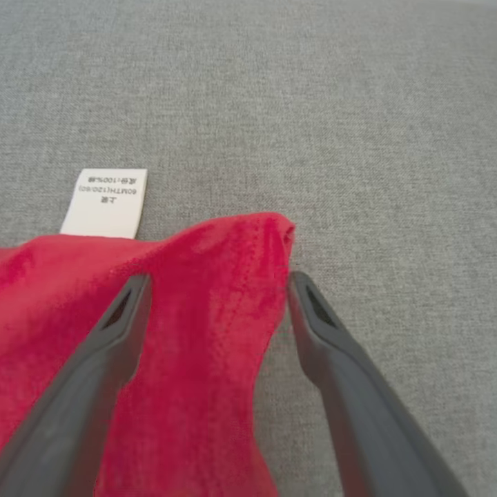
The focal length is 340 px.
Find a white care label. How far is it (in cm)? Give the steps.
Position in the image: (105, 208)
Opposite edges: (71, 199), (142, 204)
Size in pixels = √((142 − 71)² + (204 − 199)²) = 71 px
True size ≈ 2.7 cm
Depth = focal length × true size ÷ size in pixels = 340 × 2.7 ÷ 71 = 12.9 cm
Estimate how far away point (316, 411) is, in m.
0.113
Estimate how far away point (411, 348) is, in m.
0.122
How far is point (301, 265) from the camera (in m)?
0.128
